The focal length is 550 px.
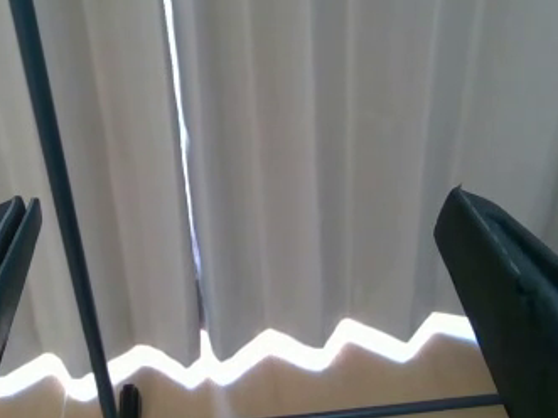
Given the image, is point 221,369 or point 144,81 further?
point 221,369

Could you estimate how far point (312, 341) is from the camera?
3.550ft

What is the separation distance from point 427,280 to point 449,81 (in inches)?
14.64

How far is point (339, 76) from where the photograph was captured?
86.2 cm

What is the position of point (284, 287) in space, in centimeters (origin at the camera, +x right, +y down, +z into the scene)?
(0.4, 14.5, 103.5)

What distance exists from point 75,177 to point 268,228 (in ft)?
1.11

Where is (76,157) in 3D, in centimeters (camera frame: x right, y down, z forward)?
(-32.2, -8.3, 84.7)

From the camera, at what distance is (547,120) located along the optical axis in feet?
3.07

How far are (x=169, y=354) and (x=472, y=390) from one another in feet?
1.82

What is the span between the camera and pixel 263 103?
34.10 inches

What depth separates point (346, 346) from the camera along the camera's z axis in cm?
110.9

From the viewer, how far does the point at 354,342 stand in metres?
1.11

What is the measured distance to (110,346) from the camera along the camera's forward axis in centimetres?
102.7

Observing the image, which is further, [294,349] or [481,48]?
[294,349]

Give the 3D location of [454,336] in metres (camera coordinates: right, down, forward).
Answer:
(0.338, 0.251, 1.143)

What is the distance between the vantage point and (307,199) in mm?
936

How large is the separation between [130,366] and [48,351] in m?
0.17

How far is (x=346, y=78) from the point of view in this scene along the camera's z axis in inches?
34.26

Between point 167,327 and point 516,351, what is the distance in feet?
3.06

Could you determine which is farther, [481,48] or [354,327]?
[354,327]

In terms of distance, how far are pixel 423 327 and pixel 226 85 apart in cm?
62.2
